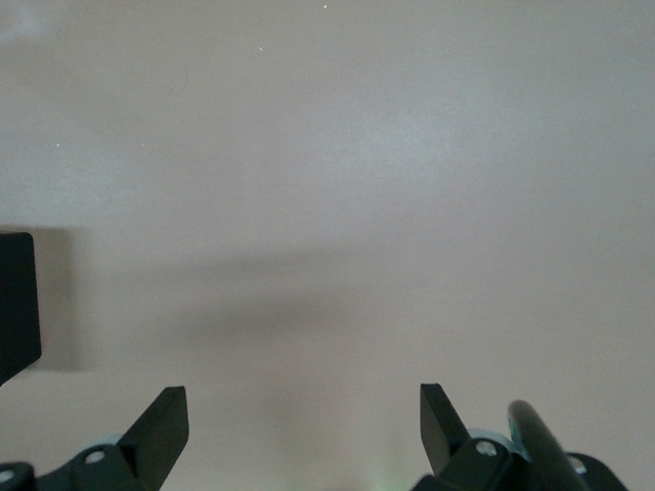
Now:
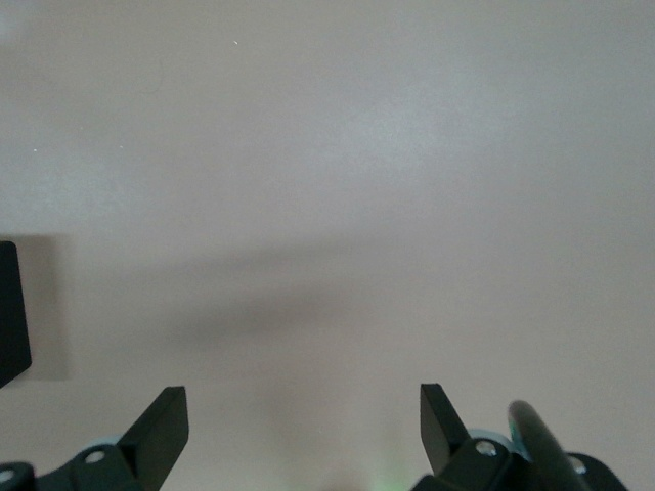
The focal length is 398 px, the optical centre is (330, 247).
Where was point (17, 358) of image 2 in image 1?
[29, 349]
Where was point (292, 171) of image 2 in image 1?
[309, 176]
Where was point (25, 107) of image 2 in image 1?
[50, 103]
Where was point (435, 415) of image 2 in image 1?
on the gripper
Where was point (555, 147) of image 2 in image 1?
[567, 164]
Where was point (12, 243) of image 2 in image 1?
[29, 235]
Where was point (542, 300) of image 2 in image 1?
[550, 312]
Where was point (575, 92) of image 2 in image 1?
[589, 111]
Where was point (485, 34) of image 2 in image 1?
[504, 51]
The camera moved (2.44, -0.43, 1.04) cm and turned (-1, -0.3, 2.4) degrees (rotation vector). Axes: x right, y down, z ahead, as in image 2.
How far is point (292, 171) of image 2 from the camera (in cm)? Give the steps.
Match in image 1: (309, 176)
Lens distortion: small
Corrected for the turn = (309, 176) rotated by (1, 0.3, -2.4) degrees = (308, 170)
Disparity in x = 308 - 292 = 16 px
Pixels from centre = 308 - 330 = -22 px
Depth = (focal length × move right - pixels from centre × move ahead) / disparity = (398 × 2.44 - (-22) × 1.04) / 16 = (971.12 - (-22.88)) / 16 = 994 / 16 = 62.1 cm
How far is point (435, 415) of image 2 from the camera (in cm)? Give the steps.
Match in image 1: it moves with the camera, so can't triangulate
Depth by eye ≈ 12.7 cm
